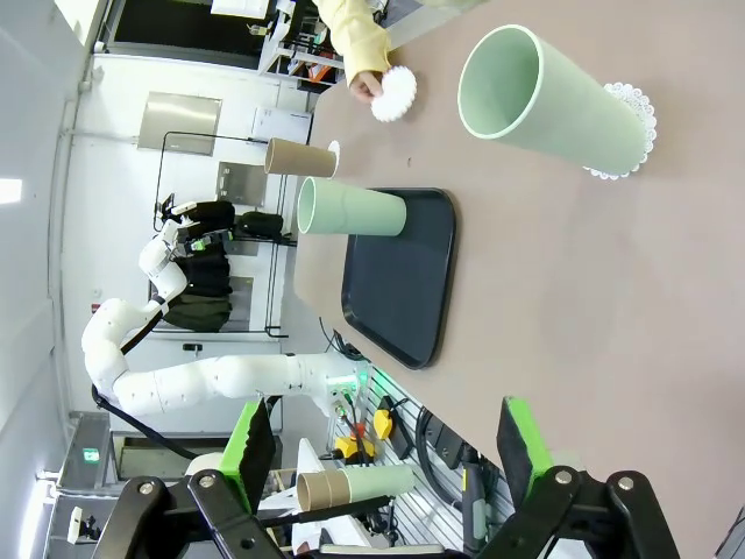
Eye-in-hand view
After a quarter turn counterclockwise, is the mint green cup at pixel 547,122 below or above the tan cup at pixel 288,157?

above

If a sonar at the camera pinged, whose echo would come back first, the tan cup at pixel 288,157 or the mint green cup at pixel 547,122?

the mint green cup

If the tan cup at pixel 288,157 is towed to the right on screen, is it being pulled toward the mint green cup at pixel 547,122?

yes

